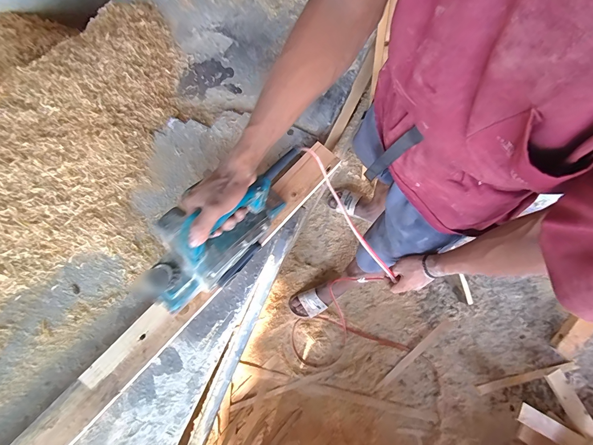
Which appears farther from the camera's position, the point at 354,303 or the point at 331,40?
the point at 354,303

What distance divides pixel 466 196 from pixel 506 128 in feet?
0.597

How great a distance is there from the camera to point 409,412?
114.0 centimetres

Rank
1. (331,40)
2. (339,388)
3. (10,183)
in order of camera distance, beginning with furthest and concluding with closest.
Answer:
(339,388), (10,183), (331,40)

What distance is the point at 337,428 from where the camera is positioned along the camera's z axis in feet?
3.579

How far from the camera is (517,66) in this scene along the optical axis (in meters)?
0.223

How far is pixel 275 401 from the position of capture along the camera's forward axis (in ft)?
3.665

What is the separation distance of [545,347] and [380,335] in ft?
2.208

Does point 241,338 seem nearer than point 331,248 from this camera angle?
Yes

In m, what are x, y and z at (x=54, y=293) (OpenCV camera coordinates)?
(-0.421, 0.123, 0.520)

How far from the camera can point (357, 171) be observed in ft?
4.528

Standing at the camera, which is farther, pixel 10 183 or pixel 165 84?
pixel 165 84

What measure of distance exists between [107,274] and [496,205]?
25.58 inches

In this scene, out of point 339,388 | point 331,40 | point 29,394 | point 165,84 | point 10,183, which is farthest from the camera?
point 339,388

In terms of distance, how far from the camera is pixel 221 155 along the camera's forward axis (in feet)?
2.020

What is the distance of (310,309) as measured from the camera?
46.99 inches

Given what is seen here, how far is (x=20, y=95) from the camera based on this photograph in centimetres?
57.8

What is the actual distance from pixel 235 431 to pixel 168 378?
737 millimetres

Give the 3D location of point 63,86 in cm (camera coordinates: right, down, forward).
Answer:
(-45.8, -26.8, 58.8)

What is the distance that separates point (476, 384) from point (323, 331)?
2.111 feet

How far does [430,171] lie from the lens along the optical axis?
0.459m

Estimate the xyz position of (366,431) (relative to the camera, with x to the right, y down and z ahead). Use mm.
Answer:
(258, 774, 1108)

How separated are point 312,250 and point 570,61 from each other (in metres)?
1.136
